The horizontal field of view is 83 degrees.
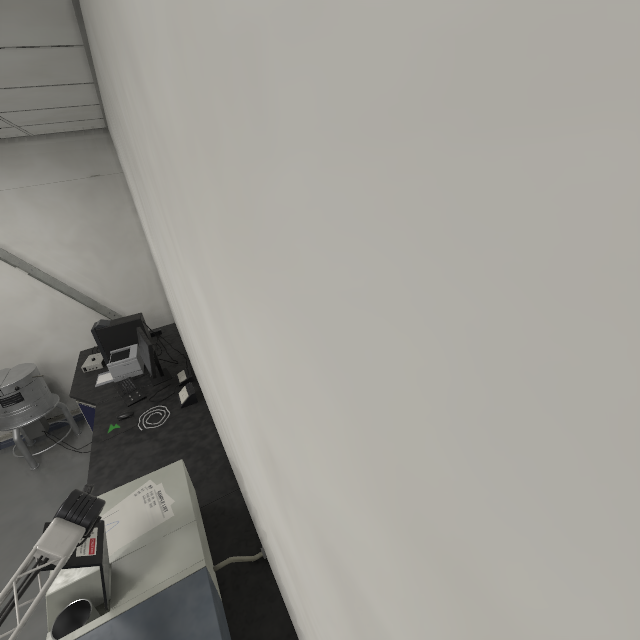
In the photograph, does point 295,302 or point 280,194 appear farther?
point 295,302

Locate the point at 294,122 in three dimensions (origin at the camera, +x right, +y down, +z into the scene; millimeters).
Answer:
(-8, -63, 117)

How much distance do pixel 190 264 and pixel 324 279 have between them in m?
0.468

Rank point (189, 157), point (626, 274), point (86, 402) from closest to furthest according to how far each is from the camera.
point (626, 274)
point (189, 157)
point (86, 402)

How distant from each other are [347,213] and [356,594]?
263mm

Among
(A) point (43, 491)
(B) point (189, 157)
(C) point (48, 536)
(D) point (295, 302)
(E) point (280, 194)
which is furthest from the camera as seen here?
(A) point (43, 491)

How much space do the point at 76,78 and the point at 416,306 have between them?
91.19 inches

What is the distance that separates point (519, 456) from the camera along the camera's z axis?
0.246ft

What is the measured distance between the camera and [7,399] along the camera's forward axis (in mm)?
3151

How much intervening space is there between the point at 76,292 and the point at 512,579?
14.098ft

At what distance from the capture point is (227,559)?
1421 millimetres

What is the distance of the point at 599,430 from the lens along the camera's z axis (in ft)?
0.190

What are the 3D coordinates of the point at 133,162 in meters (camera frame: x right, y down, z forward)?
(-0.583, -0.493, 1.135)

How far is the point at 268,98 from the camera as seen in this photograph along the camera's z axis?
5.04 inches

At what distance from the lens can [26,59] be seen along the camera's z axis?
139.0 centimetres

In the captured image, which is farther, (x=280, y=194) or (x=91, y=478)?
(x=91, y=478)

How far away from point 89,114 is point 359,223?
3336 millimetres

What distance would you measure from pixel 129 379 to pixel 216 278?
3.054 meters

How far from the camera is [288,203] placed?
14.2cm

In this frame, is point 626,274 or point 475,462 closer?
point 626,274

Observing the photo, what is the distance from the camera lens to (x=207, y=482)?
1919mm

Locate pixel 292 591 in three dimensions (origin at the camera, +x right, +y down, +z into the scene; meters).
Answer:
(-0.061, 0.599, 0.801)

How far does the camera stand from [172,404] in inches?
103.14
